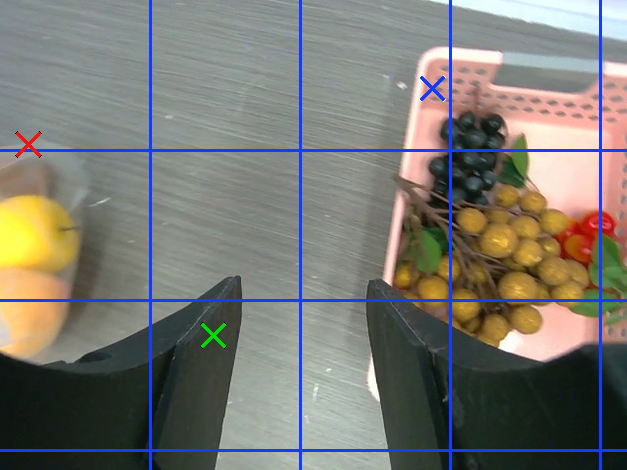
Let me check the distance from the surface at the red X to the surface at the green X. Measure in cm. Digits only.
48.1
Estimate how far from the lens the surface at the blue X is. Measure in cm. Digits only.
36.2
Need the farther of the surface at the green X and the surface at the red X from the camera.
surface at the red X
